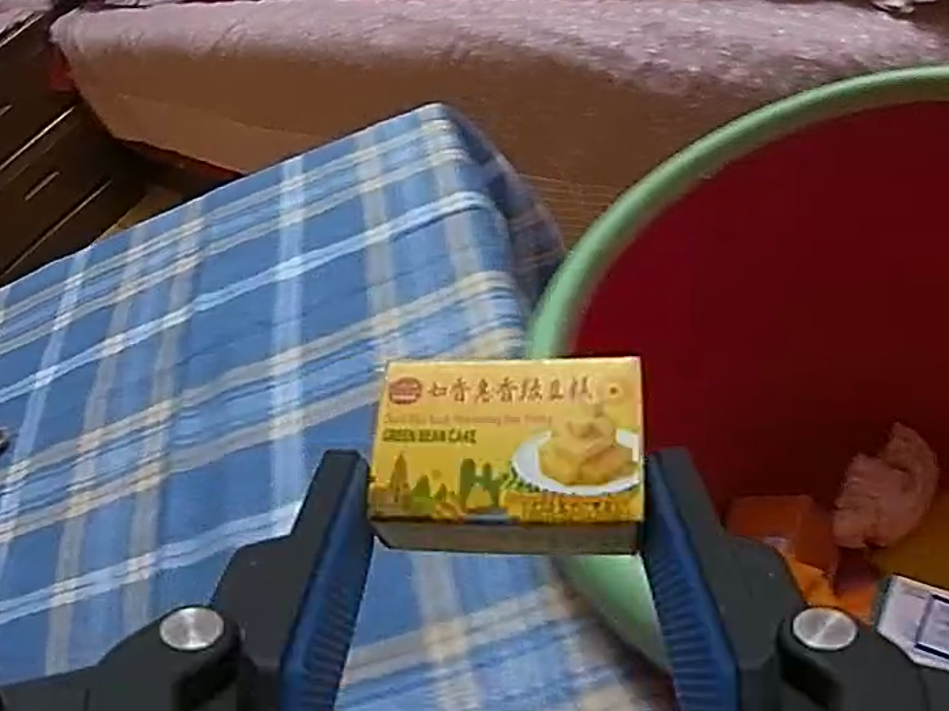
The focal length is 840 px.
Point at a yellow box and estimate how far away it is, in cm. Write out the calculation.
Pixel: (510, 440)
Edge pixels: (372, 455), (645, 455)
Span in the image = 645 - 372 = 273 px
Actual span ~ 3.9 cm
Depth = focal length * actual span / span in the image = 840 * 3.9 / 273 = 12.0 cm
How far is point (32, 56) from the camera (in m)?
1.593
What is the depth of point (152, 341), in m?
0.394
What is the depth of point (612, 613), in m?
0.199
